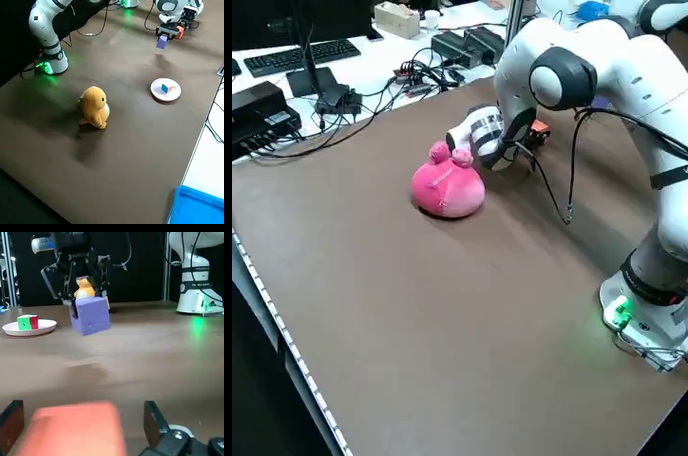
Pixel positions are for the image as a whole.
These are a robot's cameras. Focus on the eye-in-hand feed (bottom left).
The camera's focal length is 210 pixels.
the purple foam cube block @ (90, 315) vertical displacement from fingertip boresight, wrist camera (cm): up: 6.2
fingertip approach offset of the purple foam cube block @ (90, 315) (cm): 19.5
